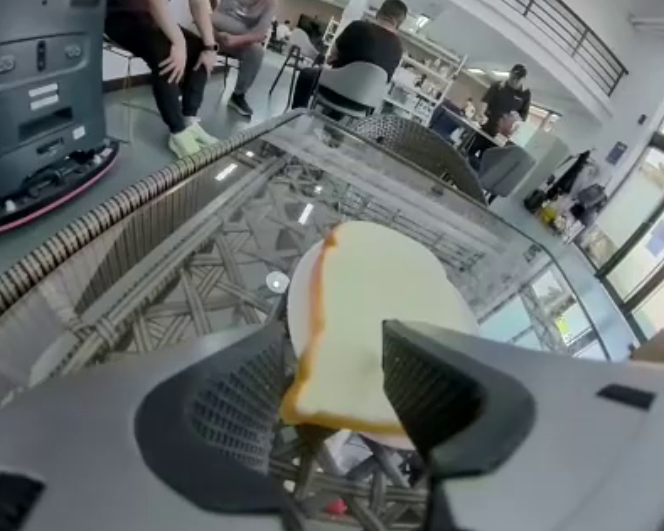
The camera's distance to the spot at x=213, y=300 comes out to 6.4 inches.
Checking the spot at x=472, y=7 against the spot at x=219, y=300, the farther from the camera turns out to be the spot at x=472, y=7.
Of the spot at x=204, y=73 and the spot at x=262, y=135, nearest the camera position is the spot at x=262, y=135.
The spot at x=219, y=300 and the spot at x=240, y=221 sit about 2.9 inches from each other.
